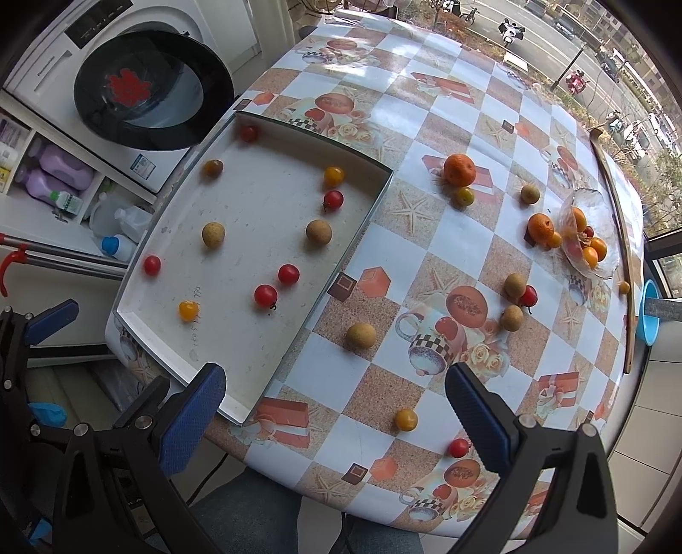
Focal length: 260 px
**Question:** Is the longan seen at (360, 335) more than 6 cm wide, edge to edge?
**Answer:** No

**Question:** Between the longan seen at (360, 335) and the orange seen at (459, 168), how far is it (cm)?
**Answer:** 20 cm

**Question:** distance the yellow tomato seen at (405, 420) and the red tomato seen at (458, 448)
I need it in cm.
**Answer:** 8 cm

